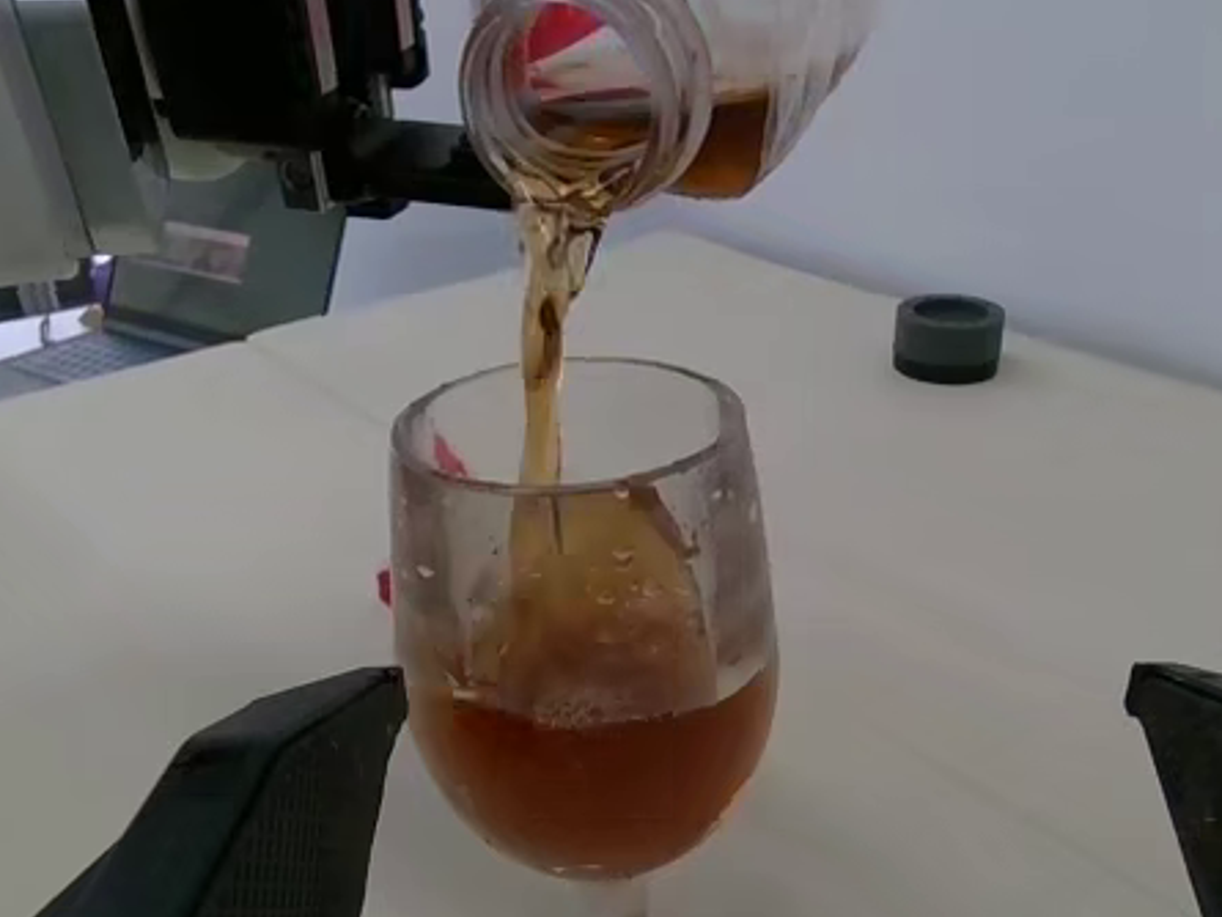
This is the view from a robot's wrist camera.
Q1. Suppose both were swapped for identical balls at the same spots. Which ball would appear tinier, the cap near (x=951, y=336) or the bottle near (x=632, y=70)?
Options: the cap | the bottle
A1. the cap

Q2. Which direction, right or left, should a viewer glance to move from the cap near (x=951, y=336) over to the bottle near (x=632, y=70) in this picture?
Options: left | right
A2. left

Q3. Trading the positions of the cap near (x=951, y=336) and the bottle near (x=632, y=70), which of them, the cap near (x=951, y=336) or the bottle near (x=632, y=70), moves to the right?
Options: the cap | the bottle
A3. the bottle

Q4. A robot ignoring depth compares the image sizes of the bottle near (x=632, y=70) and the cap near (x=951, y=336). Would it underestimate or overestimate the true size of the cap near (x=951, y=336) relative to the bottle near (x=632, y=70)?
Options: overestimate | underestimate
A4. underestimate

